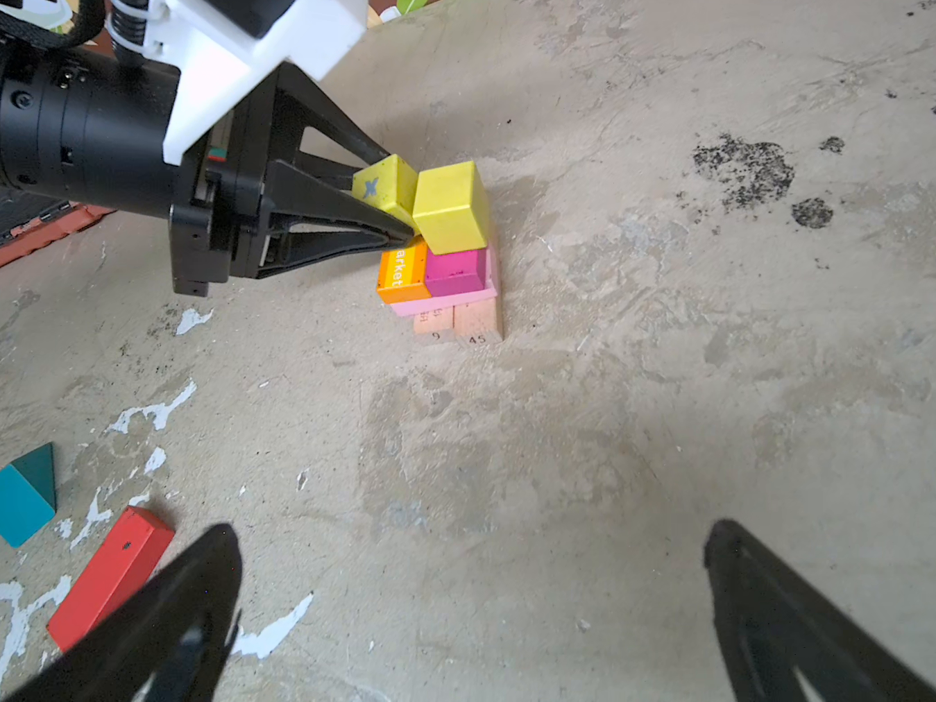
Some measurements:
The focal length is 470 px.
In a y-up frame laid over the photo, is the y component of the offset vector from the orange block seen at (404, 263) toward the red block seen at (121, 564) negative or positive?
negative
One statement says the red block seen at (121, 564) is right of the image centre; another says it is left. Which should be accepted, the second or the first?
the second
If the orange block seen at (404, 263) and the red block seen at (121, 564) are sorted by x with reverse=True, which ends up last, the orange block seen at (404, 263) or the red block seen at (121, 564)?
the red block
